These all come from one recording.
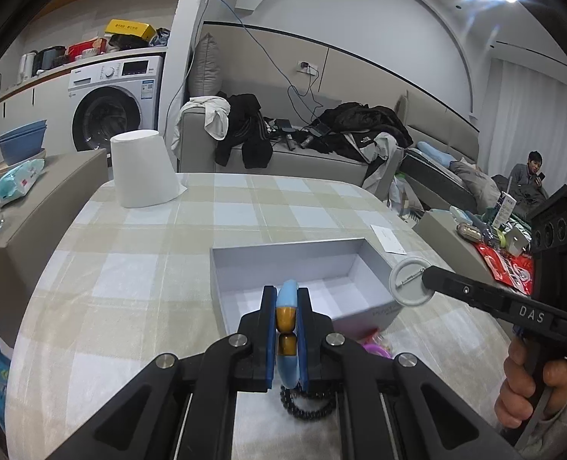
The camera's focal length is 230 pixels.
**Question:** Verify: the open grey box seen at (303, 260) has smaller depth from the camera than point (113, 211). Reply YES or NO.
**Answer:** YES

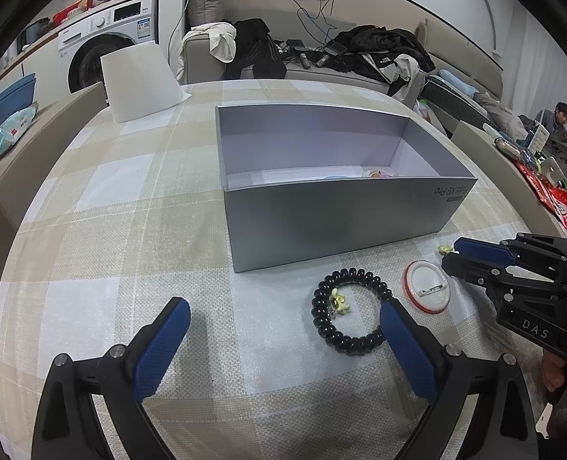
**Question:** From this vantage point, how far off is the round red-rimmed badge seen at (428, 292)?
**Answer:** 13.6 centimeters

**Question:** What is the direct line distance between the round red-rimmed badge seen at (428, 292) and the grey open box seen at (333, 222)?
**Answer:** 8.8 centimeters

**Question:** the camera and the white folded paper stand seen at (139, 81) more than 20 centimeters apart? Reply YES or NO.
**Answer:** YES

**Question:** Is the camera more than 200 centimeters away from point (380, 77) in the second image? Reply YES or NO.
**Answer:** NO

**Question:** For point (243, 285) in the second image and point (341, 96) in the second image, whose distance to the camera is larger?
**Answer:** point (341, 96) in the second image

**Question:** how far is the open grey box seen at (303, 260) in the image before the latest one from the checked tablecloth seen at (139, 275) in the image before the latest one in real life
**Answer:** 19.4 centimeters

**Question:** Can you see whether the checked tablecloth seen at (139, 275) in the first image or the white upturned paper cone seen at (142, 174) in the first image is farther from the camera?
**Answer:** the white upturned paper cone

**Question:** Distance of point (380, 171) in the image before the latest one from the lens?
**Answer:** 136.6 centimeters

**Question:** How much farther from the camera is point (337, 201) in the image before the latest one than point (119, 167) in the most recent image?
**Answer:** 32.4 centimeters

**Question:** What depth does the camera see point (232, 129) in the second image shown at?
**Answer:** 16.3 centimeters

